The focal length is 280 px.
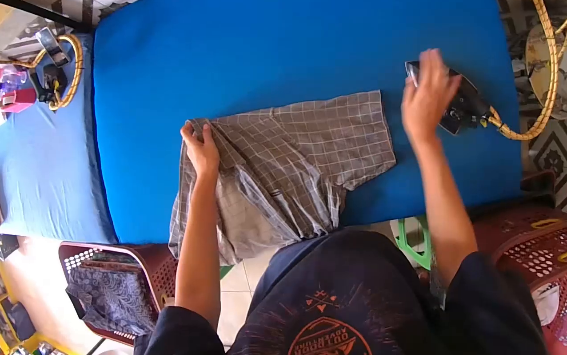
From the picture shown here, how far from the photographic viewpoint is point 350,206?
1.950ft

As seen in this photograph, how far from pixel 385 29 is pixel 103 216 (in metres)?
0.927

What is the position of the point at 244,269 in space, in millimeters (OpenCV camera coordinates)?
(-226, 518, 1483)

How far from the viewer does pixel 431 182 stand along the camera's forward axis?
41.5 cm

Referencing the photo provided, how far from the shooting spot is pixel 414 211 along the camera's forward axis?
481 millimetres

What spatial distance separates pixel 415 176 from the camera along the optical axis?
514 millimetres

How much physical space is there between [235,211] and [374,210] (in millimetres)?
307

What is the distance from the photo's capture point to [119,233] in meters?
0.703

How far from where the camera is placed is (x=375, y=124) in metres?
0.574

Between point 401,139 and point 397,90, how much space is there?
0.375ft

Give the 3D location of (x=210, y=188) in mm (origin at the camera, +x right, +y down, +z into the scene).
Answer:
(-137, 20, 498)

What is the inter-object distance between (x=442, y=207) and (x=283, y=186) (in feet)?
1.114

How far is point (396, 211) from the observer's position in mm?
511

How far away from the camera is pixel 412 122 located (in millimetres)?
458

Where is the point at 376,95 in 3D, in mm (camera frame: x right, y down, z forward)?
(199, -178, 552)

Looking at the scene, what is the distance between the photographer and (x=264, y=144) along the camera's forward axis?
0.599 meters

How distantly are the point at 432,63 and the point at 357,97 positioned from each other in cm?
18.4
